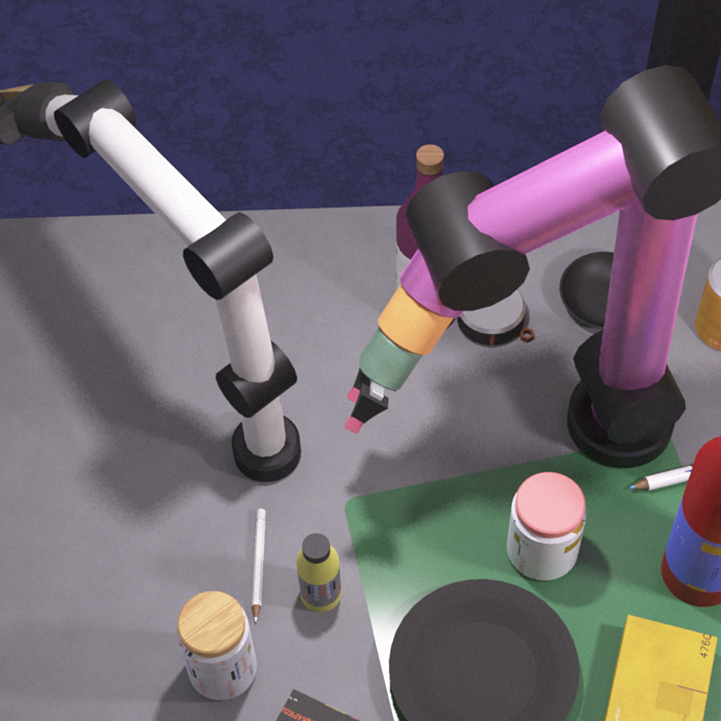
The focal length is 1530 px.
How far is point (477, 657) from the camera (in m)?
1.684
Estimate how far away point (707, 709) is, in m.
1.651
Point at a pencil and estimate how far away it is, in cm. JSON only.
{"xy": [258, 562], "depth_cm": 174.8}
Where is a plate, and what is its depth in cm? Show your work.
Position in the image: (483, 656)
Endpoints: (390, 649), (576, 649)
Span in the image = 576 − 390 = 186 px
Real span ≈ 20.3 cm
Distance from the camera = focal length × real span / span in the image = 1530 × 20.3 / 186 = 167.0 cm
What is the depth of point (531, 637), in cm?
169.3
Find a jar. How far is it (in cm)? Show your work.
Position in the image: (216, 645)
Endpoints: (182, 654), (251, 636)
Span in the image = √((251 − 182)² + (654 − 636)²) = 71 px
Real span ≈ 7.2 cm
Distance from the camera = focal length × real span / span in the image = 1530 × 7.2 / 71 = 155.2 cm
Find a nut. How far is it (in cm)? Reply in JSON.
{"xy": [527, 332], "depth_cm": 192.0}
